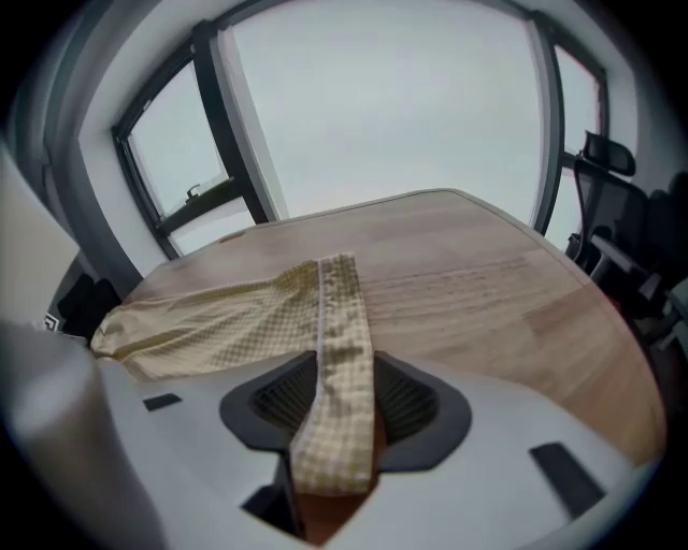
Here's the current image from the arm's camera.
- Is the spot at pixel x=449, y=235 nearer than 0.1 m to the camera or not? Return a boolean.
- False
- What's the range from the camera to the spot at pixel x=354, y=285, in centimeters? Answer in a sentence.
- The camera is separated from the spot at pixel x=354, y=285 by 16.5 cm.
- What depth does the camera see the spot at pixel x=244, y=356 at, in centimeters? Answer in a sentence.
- From the viewpoint of this photo, the spot at pixel x=244, y=356 is 13.2 cm away.
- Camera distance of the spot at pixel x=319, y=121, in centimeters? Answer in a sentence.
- Seen from the camera, the spot at pixel x=319, y=121 lies at a depth of 52.8 cm.
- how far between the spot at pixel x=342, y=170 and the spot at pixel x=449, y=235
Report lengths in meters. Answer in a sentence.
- Between the spot at pixel x=342, y=170 and the spot at pixel x=449, y=235, the distance is 0.634 m.
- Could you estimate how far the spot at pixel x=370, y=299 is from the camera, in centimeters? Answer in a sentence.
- The spot at pixel x=370, y=299 is at a depth of 15.1 cm.
